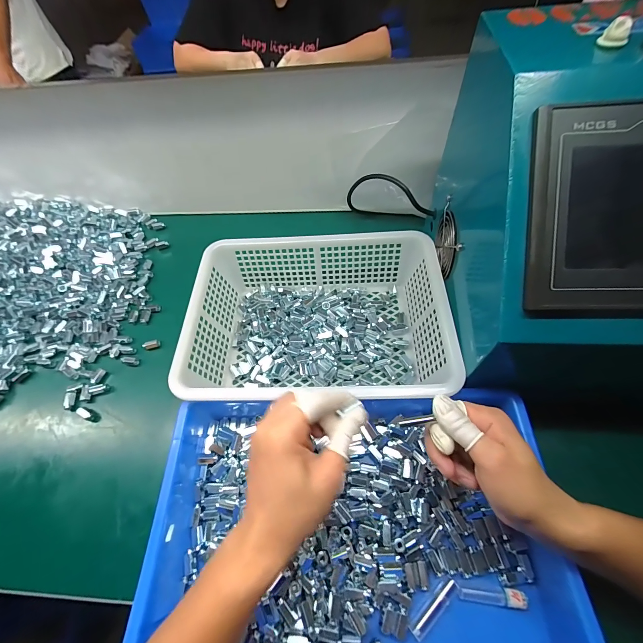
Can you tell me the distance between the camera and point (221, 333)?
1.406 ft

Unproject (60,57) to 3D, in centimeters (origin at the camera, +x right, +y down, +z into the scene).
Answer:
(-85.1, -86.1, 100.2)

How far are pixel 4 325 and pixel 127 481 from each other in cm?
33.5

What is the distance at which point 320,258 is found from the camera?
0.449 metres

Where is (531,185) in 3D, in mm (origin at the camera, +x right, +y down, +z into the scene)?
(157, -102, 229)

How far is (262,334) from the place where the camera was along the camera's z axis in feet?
1.441

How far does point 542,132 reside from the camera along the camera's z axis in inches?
8.81

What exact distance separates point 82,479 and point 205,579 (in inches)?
10.29

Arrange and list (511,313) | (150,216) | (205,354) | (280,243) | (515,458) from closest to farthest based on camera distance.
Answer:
(515,458) < (511,313) < (205,354) < (280,243) < (150,216)

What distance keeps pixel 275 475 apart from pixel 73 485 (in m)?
0.320

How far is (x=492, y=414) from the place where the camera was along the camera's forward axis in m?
0.255

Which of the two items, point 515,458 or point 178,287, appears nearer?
point 515,458

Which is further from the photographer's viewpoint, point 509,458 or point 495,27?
point 495,27

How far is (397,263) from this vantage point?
452 millimetres

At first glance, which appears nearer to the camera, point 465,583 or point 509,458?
point 509,458

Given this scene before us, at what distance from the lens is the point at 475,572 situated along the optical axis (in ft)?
0.960

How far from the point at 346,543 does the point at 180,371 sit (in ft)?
0.815

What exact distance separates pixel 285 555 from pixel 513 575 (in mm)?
236

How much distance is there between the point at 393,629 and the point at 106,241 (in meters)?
0.682

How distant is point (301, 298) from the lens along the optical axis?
1.549ft

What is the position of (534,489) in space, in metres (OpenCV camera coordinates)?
(0.151, 0.119, 0.218)

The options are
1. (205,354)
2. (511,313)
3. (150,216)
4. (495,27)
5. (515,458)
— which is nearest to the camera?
(515,458)

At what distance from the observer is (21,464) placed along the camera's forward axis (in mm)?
383
